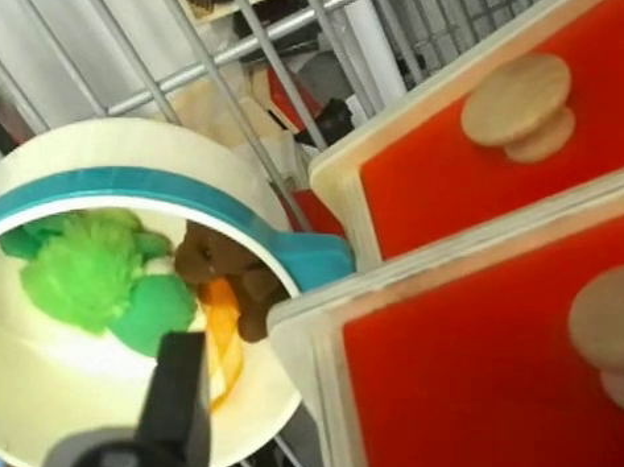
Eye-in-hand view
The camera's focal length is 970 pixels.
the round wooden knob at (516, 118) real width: 3 cm
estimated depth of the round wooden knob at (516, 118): 27 cm
